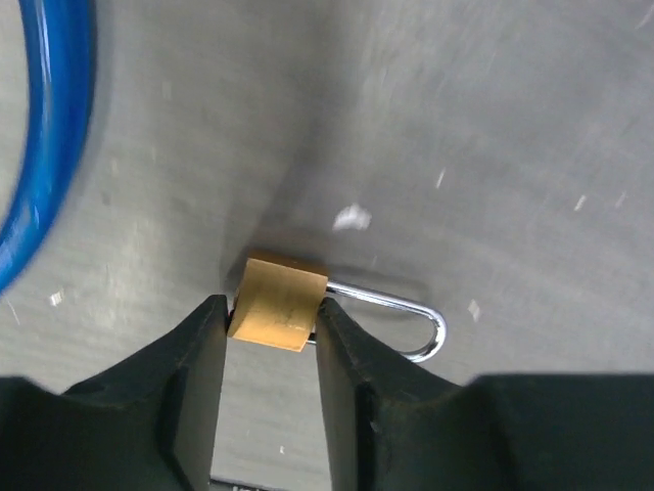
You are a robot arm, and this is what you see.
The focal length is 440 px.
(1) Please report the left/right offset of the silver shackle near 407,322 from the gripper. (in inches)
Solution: right 2.0
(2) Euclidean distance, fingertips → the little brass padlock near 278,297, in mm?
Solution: 12
